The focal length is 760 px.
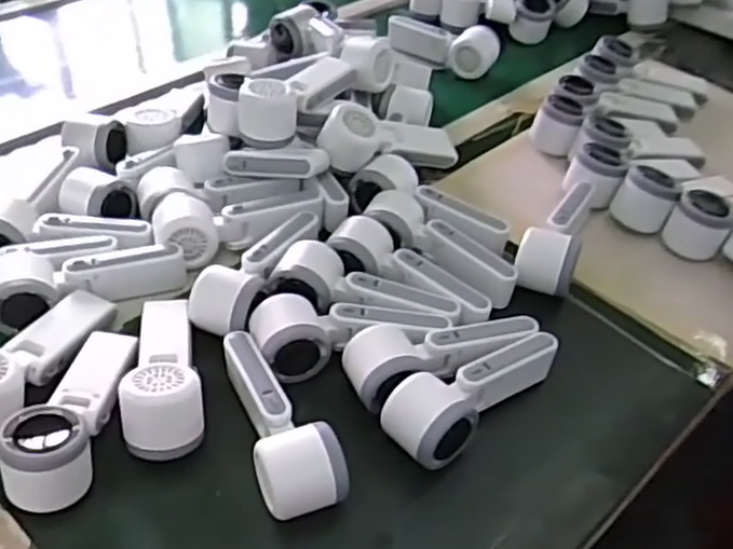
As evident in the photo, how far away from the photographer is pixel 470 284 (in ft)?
2.33

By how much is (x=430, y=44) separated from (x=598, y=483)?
70.3cm

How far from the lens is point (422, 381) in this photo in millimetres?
582

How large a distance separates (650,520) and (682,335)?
55.1 centimetres

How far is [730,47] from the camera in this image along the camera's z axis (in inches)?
47.71

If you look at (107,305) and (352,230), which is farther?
(352,230)

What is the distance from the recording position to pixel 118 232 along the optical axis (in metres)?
0.71

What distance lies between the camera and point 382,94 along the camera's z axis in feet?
3.01

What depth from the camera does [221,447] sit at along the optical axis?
574mm

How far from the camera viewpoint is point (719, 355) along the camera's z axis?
0.71 meters

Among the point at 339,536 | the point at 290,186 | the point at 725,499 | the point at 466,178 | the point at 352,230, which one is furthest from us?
the point at 725,499

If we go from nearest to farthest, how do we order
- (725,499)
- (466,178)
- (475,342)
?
(475,342)
(466,178)
(725,499)

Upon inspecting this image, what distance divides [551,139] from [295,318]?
0.44 meters

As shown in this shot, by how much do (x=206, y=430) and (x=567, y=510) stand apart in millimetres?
279

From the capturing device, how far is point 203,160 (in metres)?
0.79

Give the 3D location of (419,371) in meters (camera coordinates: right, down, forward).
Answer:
(0.042, 0.077, 0.596)

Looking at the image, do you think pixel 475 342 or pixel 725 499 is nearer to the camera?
pixel 475 342

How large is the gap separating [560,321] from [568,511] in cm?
22.3

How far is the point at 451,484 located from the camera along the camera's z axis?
1.861 feet

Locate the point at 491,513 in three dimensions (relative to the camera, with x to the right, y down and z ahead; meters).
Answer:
(0.092, 0.177, 0.551)

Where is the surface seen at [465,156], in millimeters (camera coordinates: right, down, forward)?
(113, -133, 880)

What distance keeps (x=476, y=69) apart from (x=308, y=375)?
59.4 centimetres

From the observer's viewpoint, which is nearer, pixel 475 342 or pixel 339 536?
pixel 339 536
